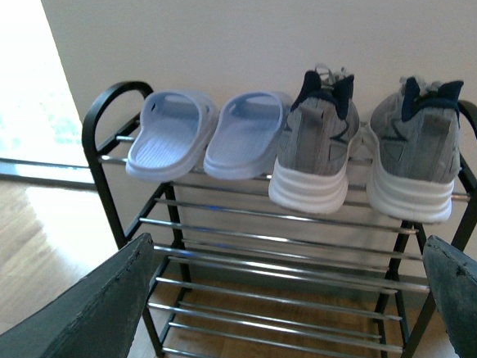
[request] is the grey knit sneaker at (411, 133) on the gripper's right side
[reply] Yes.
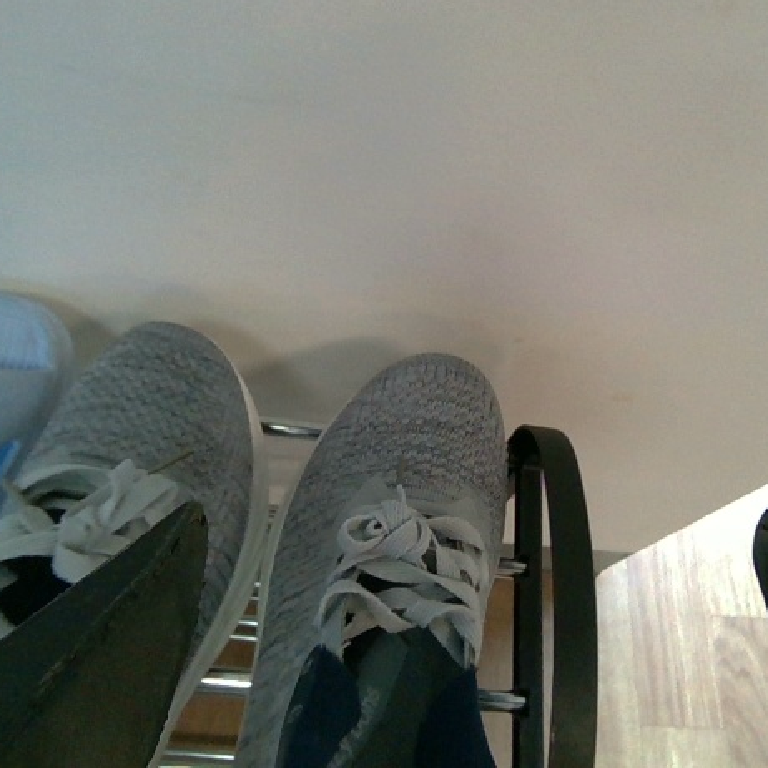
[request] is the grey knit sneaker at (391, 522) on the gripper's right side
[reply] No.
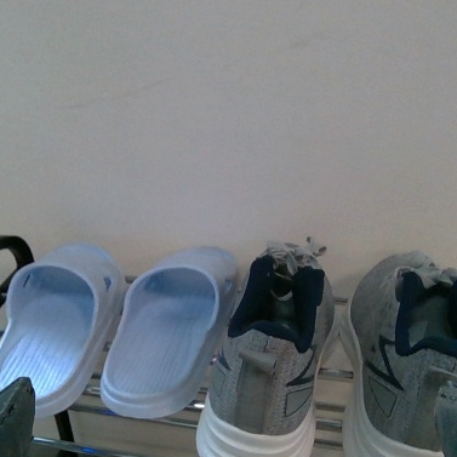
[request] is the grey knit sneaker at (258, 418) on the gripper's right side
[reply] Yes.
